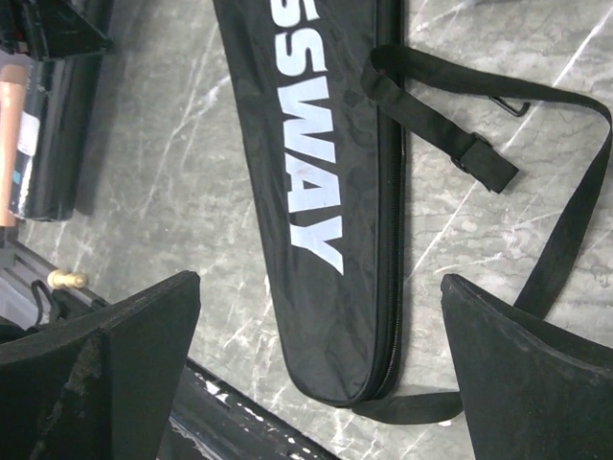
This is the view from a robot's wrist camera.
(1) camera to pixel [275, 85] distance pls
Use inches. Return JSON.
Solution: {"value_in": 13.8}
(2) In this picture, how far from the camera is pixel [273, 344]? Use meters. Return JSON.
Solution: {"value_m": 0.368}
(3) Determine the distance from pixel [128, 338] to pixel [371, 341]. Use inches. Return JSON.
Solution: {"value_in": 8.4}
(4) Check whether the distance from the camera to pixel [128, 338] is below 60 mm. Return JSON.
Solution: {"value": false}
